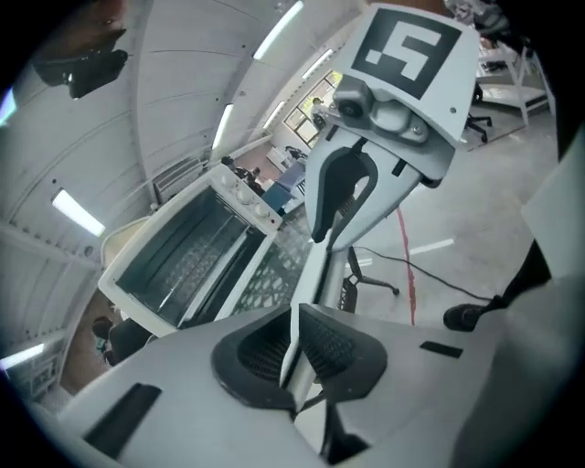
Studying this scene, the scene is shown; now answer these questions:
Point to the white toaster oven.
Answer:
(178, 260)

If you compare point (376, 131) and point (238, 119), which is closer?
point (376, 131)

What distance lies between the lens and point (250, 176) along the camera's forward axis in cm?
215.1

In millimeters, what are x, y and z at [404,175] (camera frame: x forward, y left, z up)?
(89, -91, 50)

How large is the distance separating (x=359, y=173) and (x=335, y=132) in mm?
68

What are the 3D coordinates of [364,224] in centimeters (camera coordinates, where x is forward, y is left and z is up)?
(11.5, -6.4, 1.1)

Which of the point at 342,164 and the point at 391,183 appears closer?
the point at 391,183

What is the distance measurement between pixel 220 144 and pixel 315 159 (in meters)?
4.692

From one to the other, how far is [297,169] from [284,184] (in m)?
0.443

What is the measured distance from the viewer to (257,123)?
154.63 inches

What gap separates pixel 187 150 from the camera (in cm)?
249.3

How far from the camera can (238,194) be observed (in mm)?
383

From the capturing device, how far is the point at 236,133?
3542mm

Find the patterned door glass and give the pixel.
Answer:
[273, 273]

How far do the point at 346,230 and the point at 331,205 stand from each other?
0.137 ft

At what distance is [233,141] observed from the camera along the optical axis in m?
3.763

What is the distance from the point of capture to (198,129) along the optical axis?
2.255 metres

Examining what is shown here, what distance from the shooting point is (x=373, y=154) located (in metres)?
0.098

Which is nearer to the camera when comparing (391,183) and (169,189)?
(391,183)
